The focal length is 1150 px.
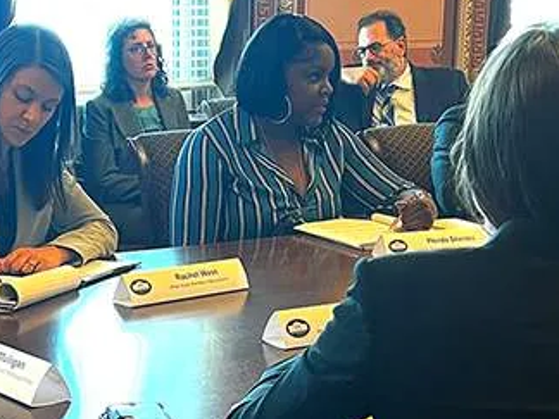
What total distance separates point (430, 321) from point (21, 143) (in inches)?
49.9

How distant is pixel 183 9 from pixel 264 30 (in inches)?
101

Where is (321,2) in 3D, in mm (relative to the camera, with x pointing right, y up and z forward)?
(192, 941, 5228)

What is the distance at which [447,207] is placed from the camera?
301 centimetres

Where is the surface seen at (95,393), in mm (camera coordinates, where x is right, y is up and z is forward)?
(-240, -242, 1516)

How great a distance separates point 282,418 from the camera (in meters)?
1.31

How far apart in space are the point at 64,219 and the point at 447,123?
1174 mm

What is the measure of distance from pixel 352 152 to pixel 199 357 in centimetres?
124

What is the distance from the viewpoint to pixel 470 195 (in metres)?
1.26

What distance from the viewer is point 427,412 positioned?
1.22 meters

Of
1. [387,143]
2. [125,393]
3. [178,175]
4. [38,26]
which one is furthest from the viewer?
[387,143]

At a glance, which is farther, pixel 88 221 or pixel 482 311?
pixel 88 221

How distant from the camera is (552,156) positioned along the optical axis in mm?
1170

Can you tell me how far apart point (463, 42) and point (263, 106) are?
10.7 ft

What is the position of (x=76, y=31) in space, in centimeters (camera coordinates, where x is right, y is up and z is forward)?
(-85, 74, 485)

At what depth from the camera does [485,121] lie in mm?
1205

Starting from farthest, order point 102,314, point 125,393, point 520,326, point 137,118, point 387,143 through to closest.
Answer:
1. point 137,118
2. point 387,143
3. point 102,314
4. point 125,393
5. point 520,326

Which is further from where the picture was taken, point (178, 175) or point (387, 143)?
point (387, 143)

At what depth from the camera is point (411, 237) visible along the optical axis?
232 centimetres

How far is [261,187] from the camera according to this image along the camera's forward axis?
8.57 feet

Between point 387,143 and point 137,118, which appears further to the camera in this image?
point 137,118

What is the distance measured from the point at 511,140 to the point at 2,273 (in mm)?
1142

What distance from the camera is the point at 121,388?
5.05ft
